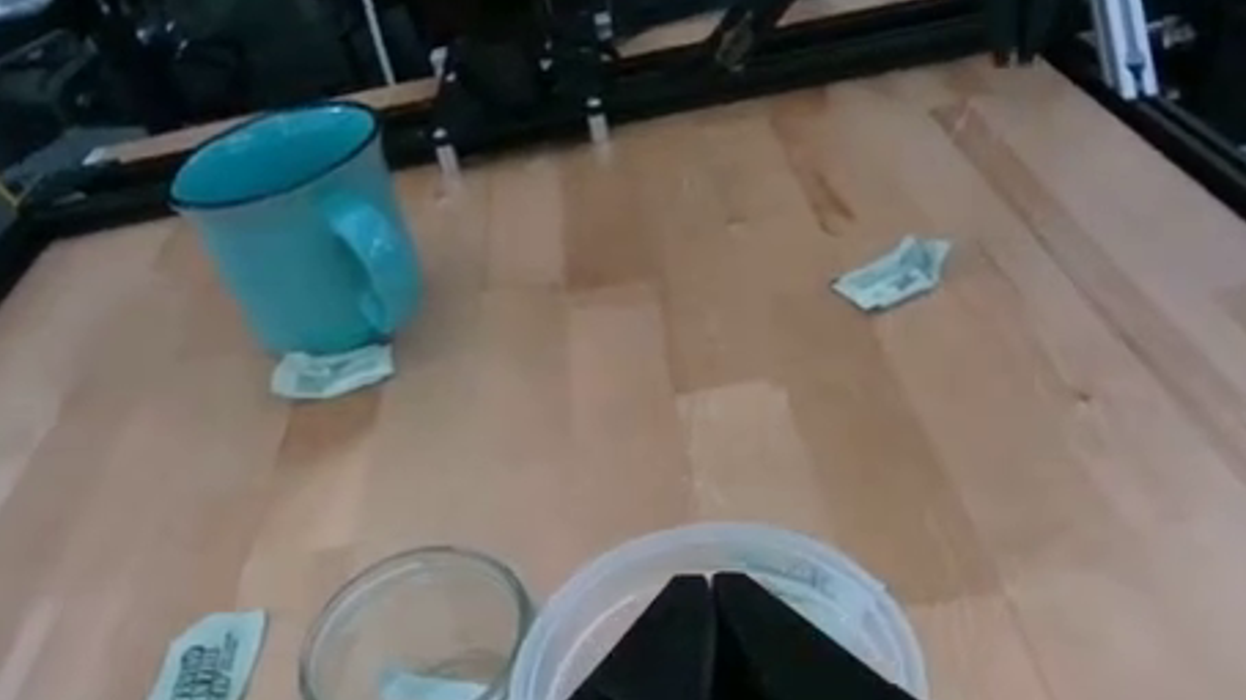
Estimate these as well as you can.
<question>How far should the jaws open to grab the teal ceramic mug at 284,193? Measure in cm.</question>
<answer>Probably around 9.0 cm.</answer>
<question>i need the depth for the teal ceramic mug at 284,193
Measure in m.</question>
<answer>It's about 0.399 m away.</answer>
